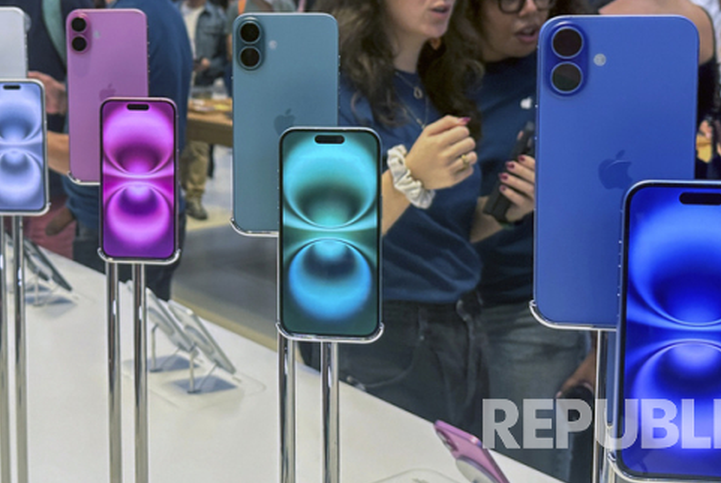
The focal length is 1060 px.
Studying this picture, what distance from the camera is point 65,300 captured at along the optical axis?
197 cm

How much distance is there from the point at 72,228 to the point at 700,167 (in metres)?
1.76

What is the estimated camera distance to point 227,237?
222 inches

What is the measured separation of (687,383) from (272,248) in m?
4.90

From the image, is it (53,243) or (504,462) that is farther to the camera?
(53,243)

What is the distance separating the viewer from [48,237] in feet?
9.59

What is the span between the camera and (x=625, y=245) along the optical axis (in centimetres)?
55

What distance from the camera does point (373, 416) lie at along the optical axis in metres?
1.38

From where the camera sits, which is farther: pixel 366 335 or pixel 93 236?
pixel 93 236

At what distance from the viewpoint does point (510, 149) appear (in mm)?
1840

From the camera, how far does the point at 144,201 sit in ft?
2.93

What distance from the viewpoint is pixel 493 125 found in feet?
6.08

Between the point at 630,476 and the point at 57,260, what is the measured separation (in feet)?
6.15

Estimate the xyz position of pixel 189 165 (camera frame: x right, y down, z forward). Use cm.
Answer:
(-91, -40, 567)

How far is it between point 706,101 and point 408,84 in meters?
0.70

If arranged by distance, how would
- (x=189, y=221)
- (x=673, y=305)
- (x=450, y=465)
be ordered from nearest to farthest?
1. (x=673, y=305)
2. (x=450, y=465)
3. (x=189, y=221)

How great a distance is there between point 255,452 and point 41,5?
1.85m

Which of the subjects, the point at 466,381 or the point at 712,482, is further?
the point at 466,381

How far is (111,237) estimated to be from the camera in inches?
35.0

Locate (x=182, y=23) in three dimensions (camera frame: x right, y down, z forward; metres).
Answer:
(-0.43, -0.53, 2.58)

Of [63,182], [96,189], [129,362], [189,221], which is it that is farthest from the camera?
[189,221]

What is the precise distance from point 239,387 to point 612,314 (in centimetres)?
94

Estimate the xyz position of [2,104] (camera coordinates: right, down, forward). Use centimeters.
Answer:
(-38, -15, 114)
